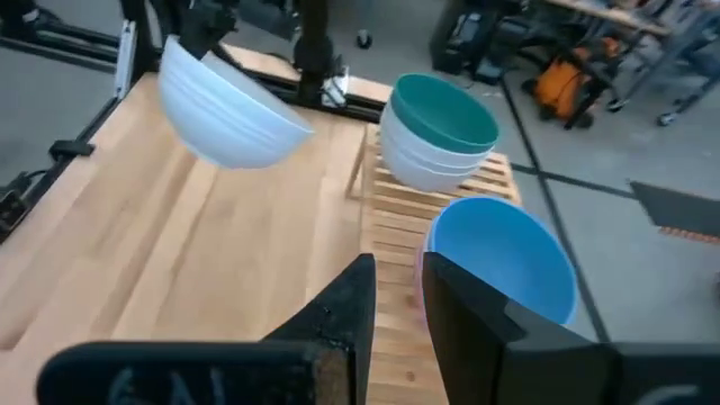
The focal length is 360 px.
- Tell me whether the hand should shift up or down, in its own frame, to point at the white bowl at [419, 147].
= down
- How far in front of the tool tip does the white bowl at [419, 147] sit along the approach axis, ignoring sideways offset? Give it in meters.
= 0.327
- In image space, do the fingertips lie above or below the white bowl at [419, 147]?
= below
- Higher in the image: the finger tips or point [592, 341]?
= the finger tips
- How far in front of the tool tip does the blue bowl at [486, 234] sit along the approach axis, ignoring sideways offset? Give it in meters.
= 0.270
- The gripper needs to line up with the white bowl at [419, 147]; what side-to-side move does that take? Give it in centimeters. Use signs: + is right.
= 5.5
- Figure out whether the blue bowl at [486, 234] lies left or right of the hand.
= right
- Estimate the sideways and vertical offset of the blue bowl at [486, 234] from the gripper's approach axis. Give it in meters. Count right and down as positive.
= [0.127, 0.117]
